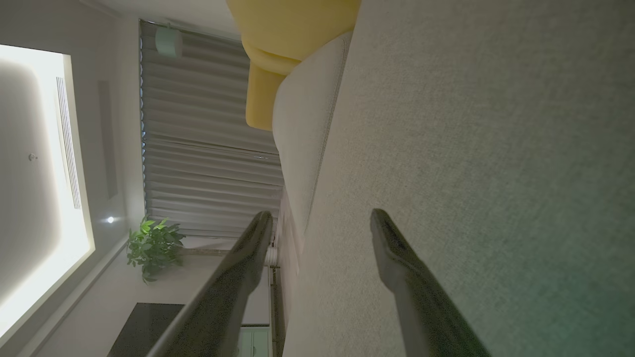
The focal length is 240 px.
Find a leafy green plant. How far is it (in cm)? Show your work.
Position in the image: (153, 245)
Opposite edges: (151, 281), (158, 221)
Size in pixels = sqrt((158 - 151)^2 + (281 - 221)^2) = 60 px
Real size: about 77.4 cm
Depth = focal length * real size / size in pixels = 240 * 77.4 / 60 = 309.6 cm
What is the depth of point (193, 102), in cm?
333.8
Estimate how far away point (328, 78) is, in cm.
56.6
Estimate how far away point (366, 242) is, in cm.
21.1
